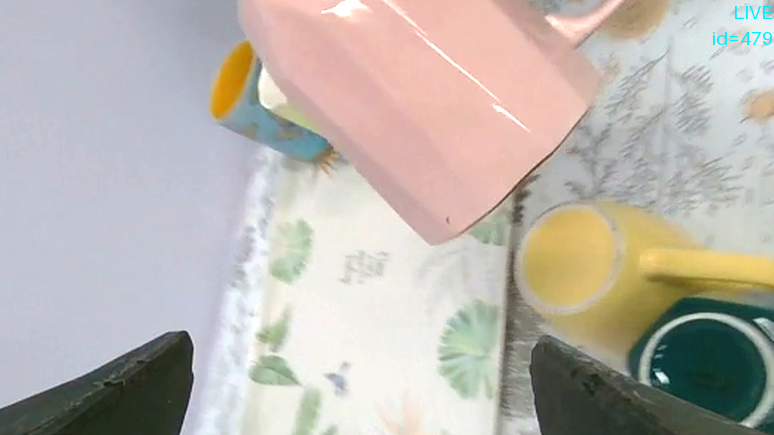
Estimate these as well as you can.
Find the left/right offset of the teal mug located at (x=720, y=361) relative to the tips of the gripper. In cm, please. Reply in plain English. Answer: For the fingers to line up with the teal mug located at (x=720, y=361), the hand should shift 13.3 centimetres to the right.
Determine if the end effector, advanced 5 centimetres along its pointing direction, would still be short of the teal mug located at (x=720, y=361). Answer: No.
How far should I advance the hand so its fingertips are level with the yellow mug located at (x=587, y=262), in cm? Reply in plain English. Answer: Along where the gripper points, the separation between its tips and the yellow mug located at (x=587, y=262) is 9.7 centimetres.
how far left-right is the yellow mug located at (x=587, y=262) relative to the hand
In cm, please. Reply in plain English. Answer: To be in line with the yellow mug located at (x=587, y=262), the fingertips should slide 10.4 centimetres to the right.
